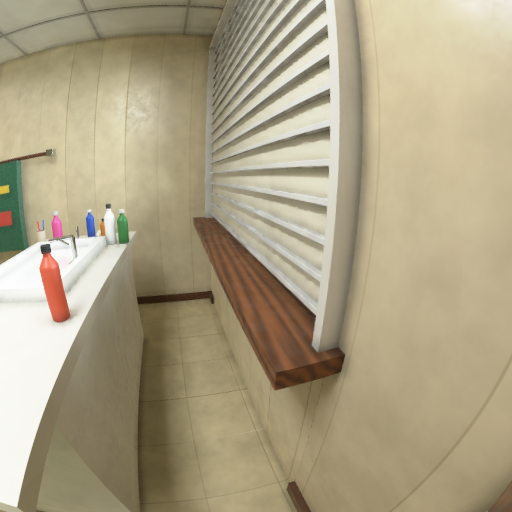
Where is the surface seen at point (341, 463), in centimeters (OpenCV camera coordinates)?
(22.5, 54.5, 51.5)

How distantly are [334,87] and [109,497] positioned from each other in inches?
50.17

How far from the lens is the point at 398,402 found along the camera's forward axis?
0.365 m

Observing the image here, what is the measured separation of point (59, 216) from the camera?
198.2 cm

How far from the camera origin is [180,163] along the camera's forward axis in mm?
2224

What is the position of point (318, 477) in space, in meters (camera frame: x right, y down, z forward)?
(0.203, 0.721, 0.625)

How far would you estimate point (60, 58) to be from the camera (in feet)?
4.928

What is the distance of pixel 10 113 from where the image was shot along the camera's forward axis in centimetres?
148.4

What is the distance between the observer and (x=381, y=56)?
328mm

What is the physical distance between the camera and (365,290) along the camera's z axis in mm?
463

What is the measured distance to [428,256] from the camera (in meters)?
0.319

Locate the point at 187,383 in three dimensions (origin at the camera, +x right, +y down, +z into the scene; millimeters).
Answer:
(-432, 803, 1487)

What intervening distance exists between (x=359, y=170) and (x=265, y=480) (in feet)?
4.086

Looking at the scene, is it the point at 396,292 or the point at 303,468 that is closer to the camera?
the point at 396,292

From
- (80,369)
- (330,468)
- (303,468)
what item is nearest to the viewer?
(330,468)

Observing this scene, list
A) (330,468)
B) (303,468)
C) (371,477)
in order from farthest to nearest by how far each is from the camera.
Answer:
(303,468)
(330,468)
(371,477)

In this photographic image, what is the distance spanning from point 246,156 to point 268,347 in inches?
35.82

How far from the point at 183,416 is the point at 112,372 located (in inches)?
21.01

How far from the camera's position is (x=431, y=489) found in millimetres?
245

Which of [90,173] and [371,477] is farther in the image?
[90,173]

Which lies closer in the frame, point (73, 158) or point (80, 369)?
point (80, 369)

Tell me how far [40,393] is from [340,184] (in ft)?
2.286

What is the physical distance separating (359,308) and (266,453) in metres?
1.022
